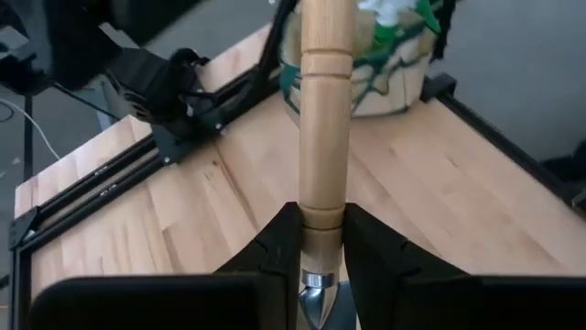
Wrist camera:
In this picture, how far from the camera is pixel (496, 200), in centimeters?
36.4

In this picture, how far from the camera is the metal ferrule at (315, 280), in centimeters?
10.6

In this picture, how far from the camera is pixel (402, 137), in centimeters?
43.7

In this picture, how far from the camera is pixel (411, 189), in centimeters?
39.8

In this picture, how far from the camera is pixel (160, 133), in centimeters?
54.5

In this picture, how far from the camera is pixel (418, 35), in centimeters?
35.0

